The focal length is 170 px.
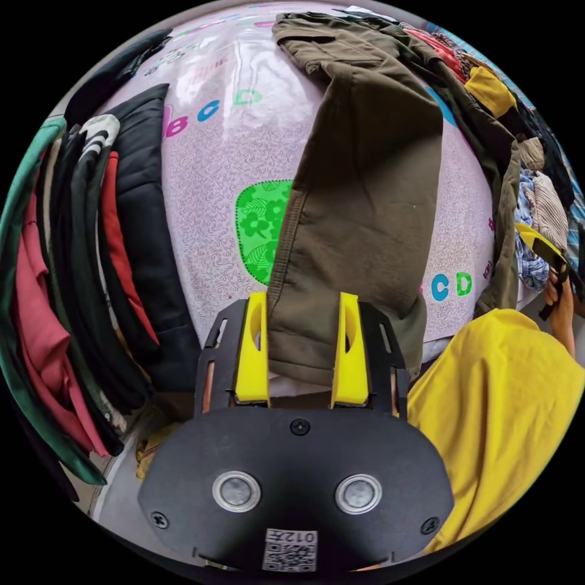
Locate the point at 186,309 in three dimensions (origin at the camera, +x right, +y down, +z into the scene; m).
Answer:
(-0.151, 0.016, 0.209)

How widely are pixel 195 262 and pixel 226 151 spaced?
150 millimetres

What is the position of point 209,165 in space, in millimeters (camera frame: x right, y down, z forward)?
(-110, -170, 164)

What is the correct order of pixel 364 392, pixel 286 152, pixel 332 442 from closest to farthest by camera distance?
pixel 332 442, pixel 364 392, pixel 286 152

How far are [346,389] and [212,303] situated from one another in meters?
0.182

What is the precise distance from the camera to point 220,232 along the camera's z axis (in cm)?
17.9

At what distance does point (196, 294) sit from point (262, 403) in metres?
0.184

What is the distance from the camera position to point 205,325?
20.6 cm

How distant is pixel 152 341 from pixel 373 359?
0.267m

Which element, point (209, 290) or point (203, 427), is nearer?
point (203, 427)

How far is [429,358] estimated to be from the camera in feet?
0.794

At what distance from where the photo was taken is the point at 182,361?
0.663 ft

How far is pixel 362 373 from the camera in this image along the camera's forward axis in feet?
0.231

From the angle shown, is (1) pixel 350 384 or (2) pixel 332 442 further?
(1) pixel 350 384

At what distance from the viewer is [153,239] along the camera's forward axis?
0.570 feet

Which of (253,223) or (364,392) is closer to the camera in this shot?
(364,392)

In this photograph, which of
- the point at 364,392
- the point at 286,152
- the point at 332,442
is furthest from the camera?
the point at 286,152

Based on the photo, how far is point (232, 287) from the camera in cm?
19.0

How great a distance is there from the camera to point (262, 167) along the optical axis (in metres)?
0.165

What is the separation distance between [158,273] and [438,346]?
1.527 ft

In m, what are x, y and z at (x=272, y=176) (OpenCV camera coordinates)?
(-0.027, -0.142, 0.169)

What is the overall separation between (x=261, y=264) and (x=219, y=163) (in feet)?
0.478

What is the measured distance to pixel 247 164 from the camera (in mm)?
164
